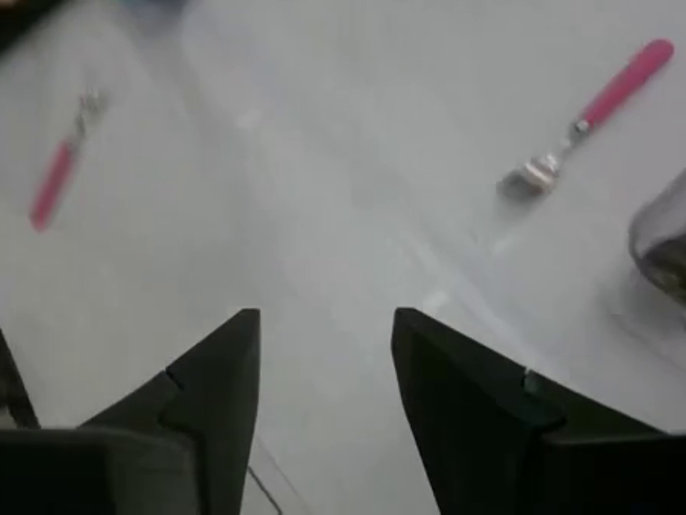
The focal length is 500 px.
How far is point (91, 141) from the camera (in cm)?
56.6
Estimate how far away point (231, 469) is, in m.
0.076
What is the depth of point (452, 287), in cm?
38.5
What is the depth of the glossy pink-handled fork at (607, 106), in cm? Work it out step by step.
Physical span: about 17.2 cm
Edges: (513, 196), (672, 46)
Span in pixels = sqrt((672 - 513)^2 + (196 - 46)^2) = 219 px
Depth = focal length * physical span / span in pixels = 500 * 17.2 / 219 = 39.3 cm
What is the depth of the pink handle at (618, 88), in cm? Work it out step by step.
Physical span: about 9.4 cm
Edges: (585, 120), (669, 41)
Span in pixels = sqrt((669 - 585)^2 + (120 - 41)^2) = 115 px
Depth = focal length * physical span / span in pixels = 500 * 9.4 / 115 = 40.9 cm
